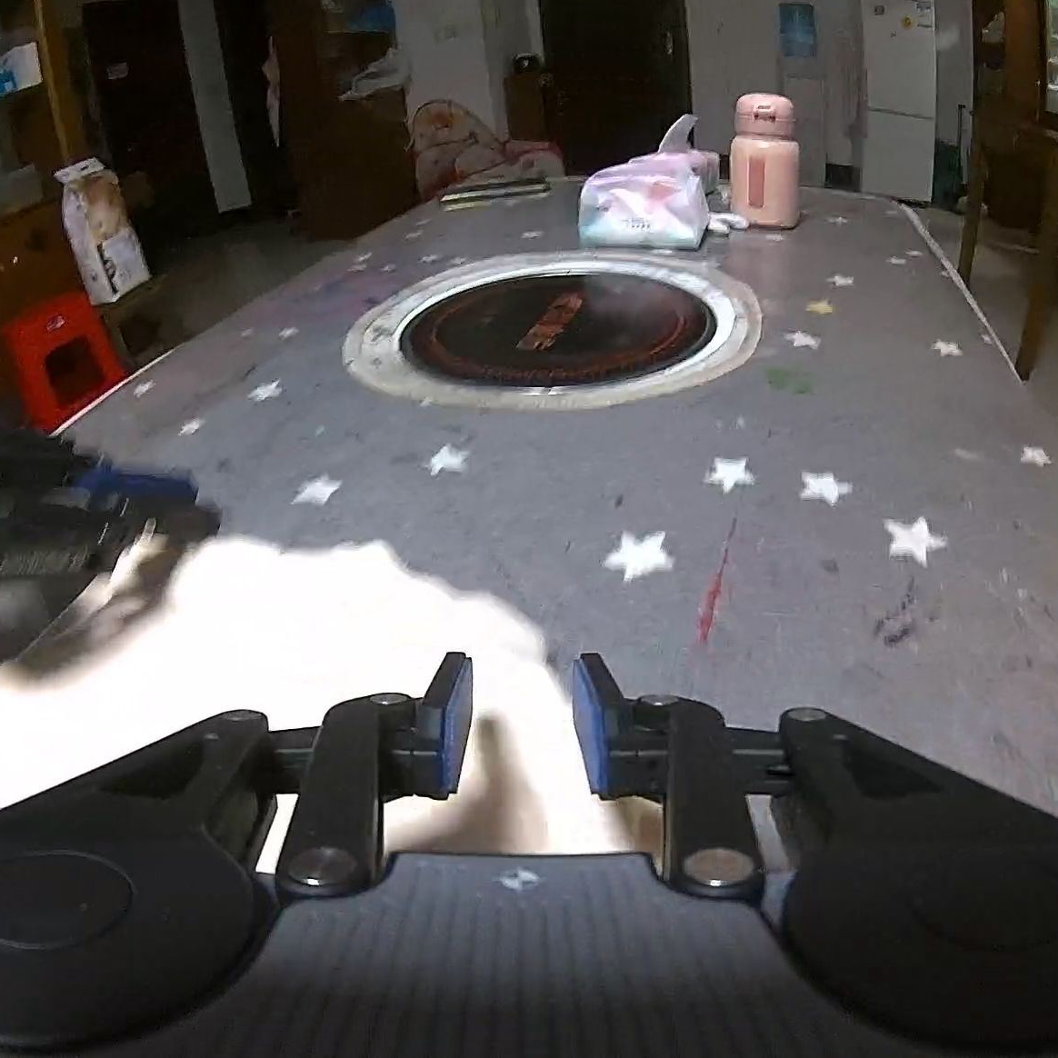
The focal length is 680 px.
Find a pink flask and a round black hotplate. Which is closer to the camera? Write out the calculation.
Pink flask: pixel (763, 149), depth ≈ 60.9 cm
Round black hotplate: pixel (592, 325), depth ≈ 48.3 cm
Compare the depths: 48.3 < 60.9
Answer: round black hotplate
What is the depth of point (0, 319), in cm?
160.1
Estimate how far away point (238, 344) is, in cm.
53.9
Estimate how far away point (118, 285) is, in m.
1.858
